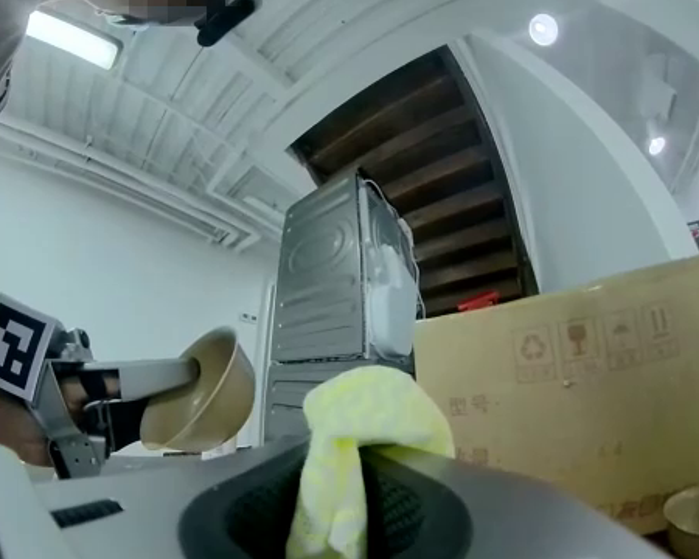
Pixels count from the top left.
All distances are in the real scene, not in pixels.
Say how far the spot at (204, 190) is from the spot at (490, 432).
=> Best guess: 2515 millimetres.
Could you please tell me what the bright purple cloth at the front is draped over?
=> The cloth is actually yellow and white; it's over the dark gripper.
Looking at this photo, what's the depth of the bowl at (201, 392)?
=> Depth: 173 millimetres.
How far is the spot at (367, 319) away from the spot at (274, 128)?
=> The distance is about 1420 millimetres.
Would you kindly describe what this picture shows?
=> A gripper holds a fuzzy yellow and white cloth in a white-walled room, with another gripper holding a tan bowl on the left, a tall grey metal unit behind, and a large cardboard box on the right.
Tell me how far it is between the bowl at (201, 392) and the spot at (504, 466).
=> Around 368 millimetres, point to point.
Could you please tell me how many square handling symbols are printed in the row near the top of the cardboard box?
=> There are four symbols in the row.
